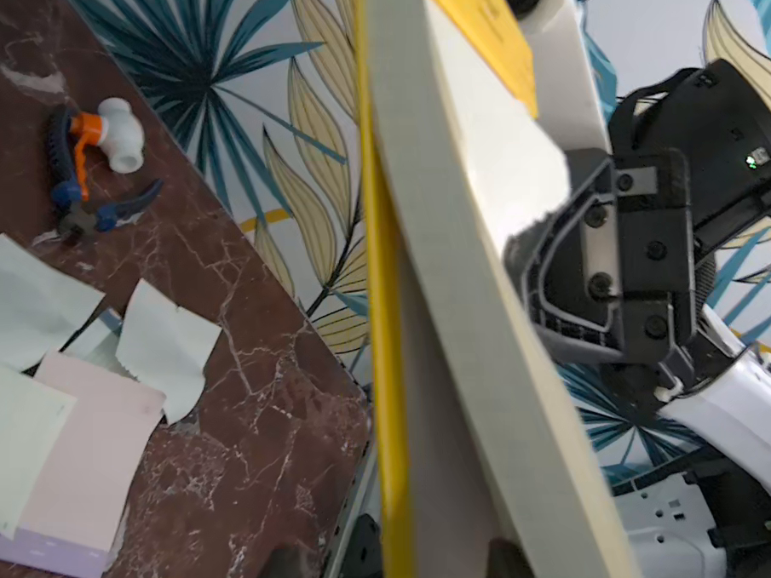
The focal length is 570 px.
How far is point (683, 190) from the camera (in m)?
0.196
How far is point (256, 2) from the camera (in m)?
0.692
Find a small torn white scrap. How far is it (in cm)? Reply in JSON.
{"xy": [169, 340], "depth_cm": 53.2}
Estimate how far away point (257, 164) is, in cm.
76.4
